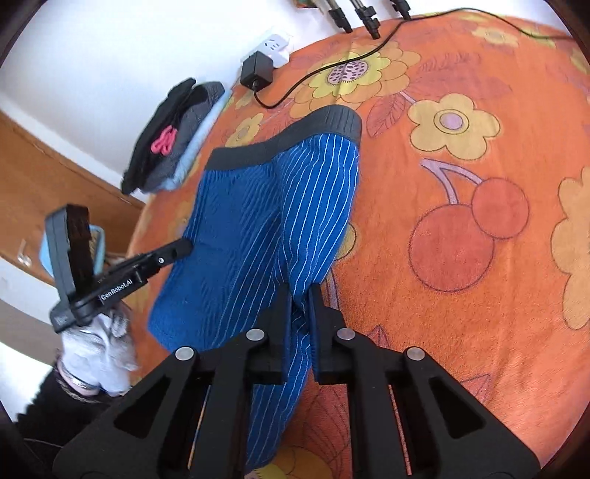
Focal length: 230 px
Q1. Is the adapter at (x=256, y=72) or is the pants at (x=265, y=228) the farther one from the camera?
A1. adapter

Q2. How far from the camera would you say the waistband at (x=295, y=139) is? Measure in centimetres. Just the number.
A2. 16.3

Q3. Check the photo: how much farther is the spot at pixel (x=173, y=304) than the spot at pixel (x=313, y=208)? Measure in centimetres. Just the number.
A3. 7.4

Q4. Let me know the depth of the spot at pixel (x=476, y=217). Measure in centimetres. Just the number.
A4. 9.2

